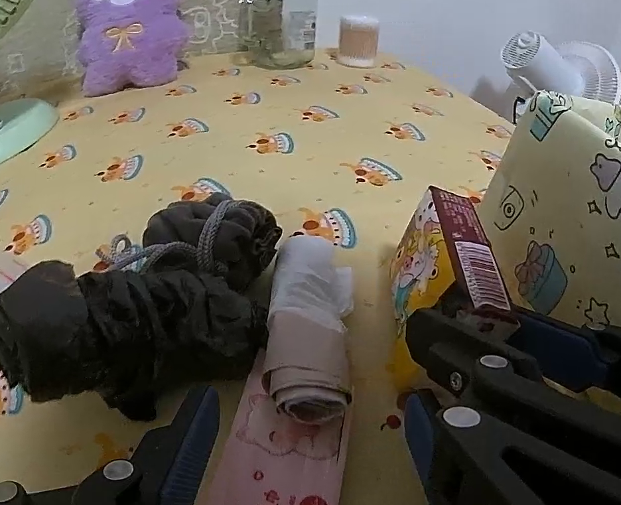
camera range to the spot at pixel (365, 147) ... 31.3 centimeters
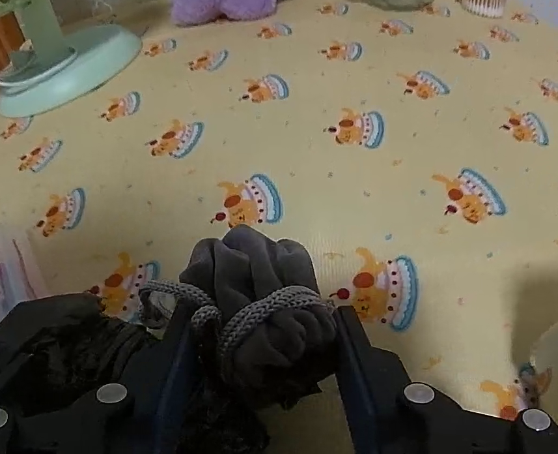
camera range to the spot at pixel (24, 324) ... 11.9 centimeters
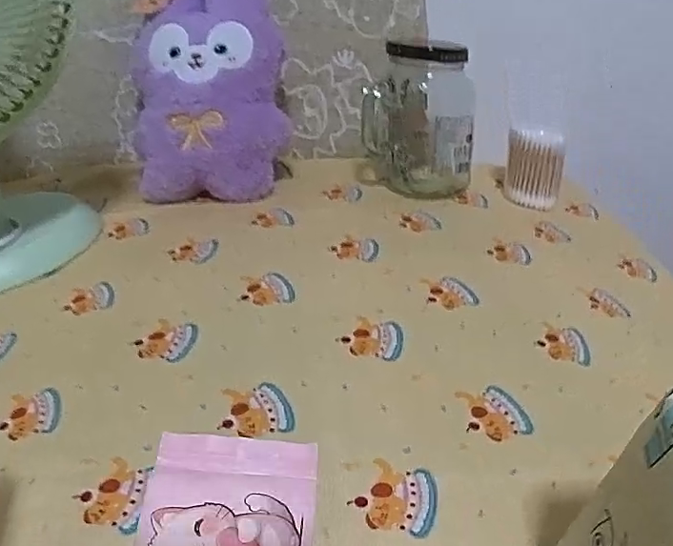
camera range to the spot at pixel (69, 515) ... 20.9 centimeters
